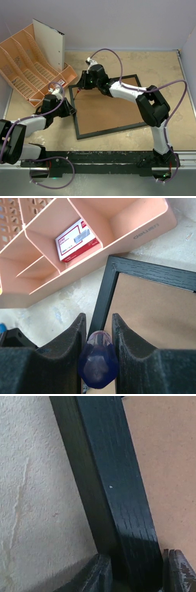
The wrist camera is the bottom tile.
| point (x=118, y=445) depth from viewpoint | 13.2 cm |
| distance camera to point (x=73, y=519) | 15.0 cm |
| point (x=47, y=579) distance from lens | 14.7 cm |
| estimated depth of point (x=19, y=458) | 13.9 cm |
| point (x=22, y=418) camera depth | 13.8 cm |
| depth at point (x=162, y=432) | 15.3 cm |
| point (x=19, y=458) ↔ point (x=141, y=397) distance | 5.8 cm |
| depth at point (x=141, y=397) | 14.8 cm |
